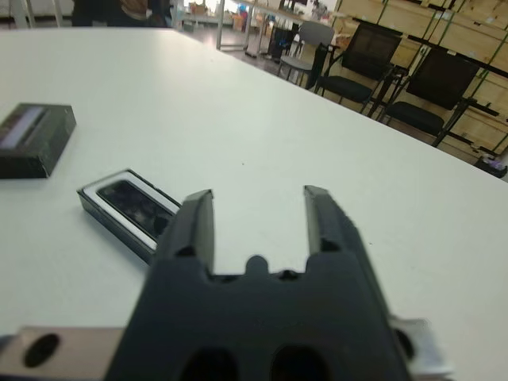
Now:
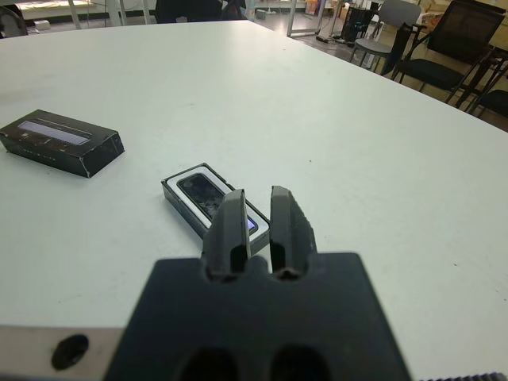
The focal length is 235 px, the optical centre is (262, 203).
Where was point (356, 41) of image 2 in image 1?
[282, 58]
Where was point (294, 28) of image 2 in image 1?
[222, 42]
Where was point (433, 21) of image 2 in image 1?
[345, 42]
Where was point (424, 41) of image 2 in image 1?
[338, 60]
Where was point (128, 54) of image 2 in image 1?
[36, 59]
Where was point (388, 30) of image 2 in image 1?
[308, 49]
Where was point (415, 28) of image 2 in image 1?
[330, 48]
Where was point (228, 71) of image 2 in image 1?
[154, 79]
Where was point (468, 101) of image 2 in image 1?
[377, 112]
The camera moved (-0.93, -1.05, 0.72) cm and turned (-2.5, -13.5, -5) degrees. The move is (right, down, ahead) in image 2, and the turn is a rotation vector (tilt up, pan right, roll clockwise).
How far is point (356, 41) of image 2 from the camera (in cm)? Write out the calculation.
Same point in image 1: (282, 58)
Lens distortion: small
With the camera's turn undone = (282, 58) rotated by (2.5, 13.5, 5) degrees = (356, 40)
Parallax in y = 40 − 41 = -1 px, too small to triangulate
Depth ≈ 221.9 cm
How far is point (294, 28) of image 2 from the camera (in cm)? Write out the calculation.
Same point in image 1: (222, 42)
Lens distortion: small
With the camera's turn undone = (222, 42) rotated by (2.5, 13.5, 5) degrees = (292, 27)
Parallax in x = 292 − 294 = -2 px, too small to triangulate
Depth ≈ 341.8 cm
